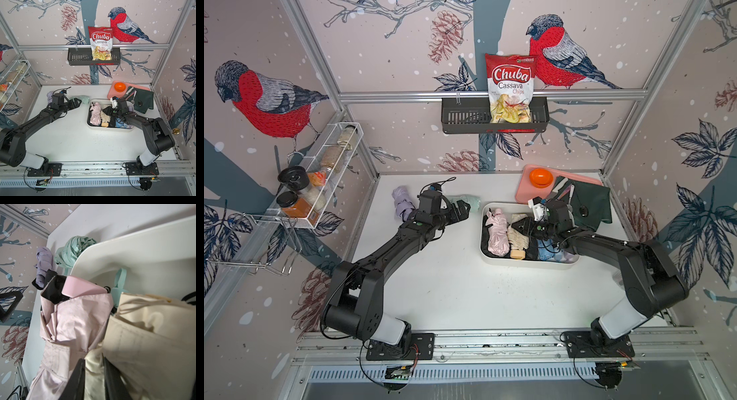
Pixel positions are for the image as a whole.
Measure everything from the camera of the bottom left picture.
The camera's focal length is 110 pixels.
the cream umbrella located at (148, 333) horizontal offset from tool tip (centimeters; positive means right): 3.2
